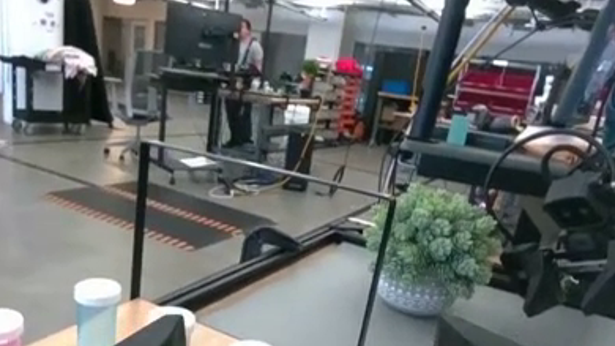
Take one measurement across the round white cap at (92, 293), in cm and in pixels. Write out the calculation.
Actual size ≈ 3.0 cm
Opposite edges: (74, 293), (120, 293)
Apparent size = 120 − 74 = 46 px
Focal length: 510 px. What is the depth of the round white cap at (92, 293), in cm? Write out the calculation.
Distance from the camera = focal length × actual size / apparent size = 510 × 3.0 / 46 = 33.3 cm
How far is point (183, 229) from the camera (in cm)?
255.0
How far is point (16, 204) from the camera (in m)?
2.706
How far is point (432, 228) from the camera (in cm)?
54.9
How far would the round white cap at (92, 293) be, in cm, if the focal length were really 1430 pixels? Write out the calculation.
Distance from the camera = focal length × actual size / apparent size = 1430 × 3.0 / 46 = 93.3 cm
